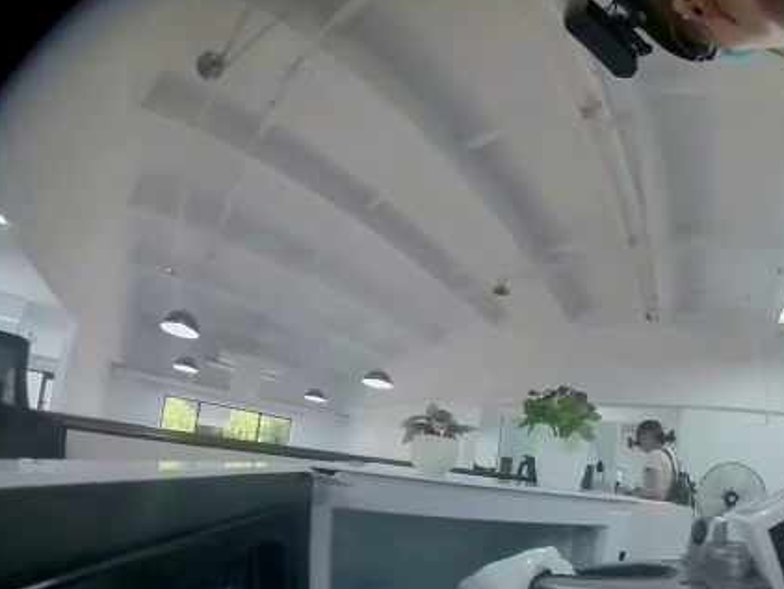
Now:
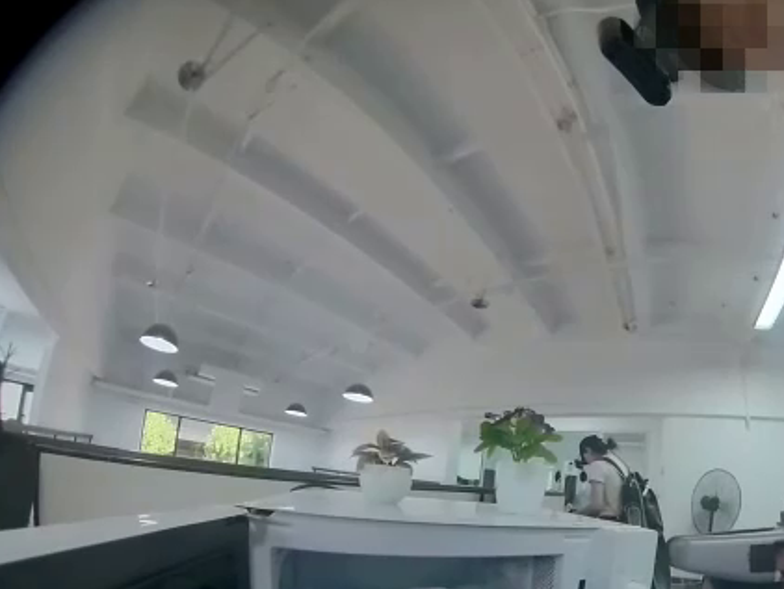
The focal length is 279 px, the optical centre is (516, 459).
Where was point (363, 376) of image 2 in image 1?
[382, 362]
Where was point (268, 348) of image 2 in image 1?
[288, 334]
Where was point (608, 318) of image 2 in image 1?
[630, 307]
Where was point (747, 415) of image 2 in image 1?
[768, 410]
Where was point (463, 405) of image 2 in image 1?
[484, 391]
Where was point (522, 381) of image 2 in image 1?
[543, 367]
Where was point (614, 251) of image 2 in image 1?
[637, 240]
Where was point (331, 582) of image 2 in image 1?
[368, 555]
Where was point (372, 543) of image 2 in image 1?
[434, 506]
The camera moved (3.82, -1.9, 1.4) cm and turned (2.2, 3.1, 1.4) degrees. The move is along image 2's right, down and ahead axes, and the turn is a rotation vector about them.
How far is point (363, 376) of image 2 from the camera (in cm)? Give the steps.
In image 1: (382, 362)
Lens distortion: too large to triangulate
Estimated depth ≈ 516.5 cm
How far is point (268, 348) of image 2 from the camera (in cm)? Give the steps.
In image 1: (288, 334)
Lens distortion: too large to triangulate
Estimated depth ≈ 397.2 cm
